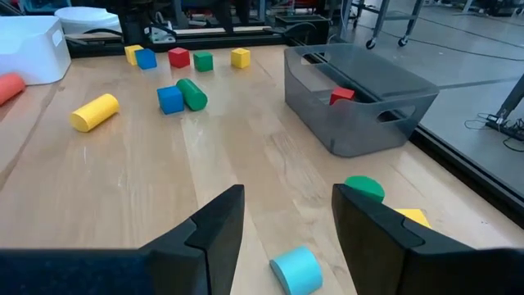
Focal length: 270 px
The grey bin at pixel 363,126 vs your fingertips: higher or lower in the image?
In the image, the grey bin at pixel 363,126 appears higher than the fingertips.
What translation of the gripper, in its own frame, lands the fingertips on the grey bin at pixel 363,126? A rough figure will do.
The gripper should go 11 centimeters to the right, 3 centimeters down and 20 centimeters forward.
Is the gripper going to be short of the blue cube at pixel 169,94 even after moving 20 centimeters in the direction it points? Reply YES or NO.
YES
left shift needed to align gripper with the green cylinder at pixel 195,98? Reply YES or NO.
YES
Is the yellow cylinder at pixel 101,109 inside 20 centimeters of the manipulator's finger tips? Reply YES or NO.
NO
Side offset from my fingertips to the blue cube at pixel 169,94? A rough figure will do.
Something like 15 centimeters to the left.
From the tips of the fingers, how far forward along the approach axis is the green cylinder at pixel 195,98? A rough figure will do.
Something like 31 centimeters.
